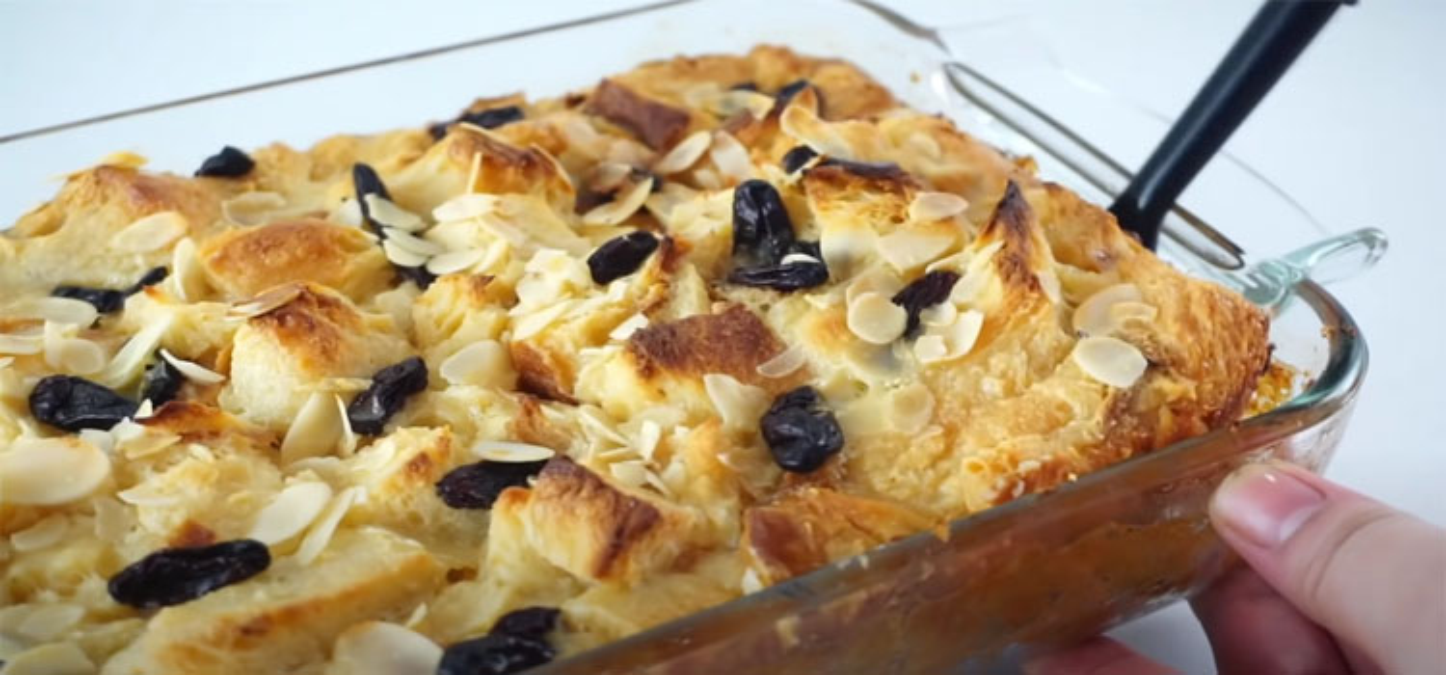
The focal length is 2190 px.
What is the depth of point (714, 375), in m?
0.290
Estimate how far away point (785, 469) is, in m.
0.282
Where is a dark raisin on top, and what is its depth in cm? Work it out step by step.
Location: (187, 573)
Endpoints: (107, 589), (270, 554)
Span in pixels = √((270 − 107)² + (589 − 554)²) = 167 px
Actual span ≈ 2.0 cm
Depth = focal length × actual span / span in pixels = 2190 × 2.0 / 167 = 26.2 cm
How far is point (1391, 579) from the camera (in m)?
0.263
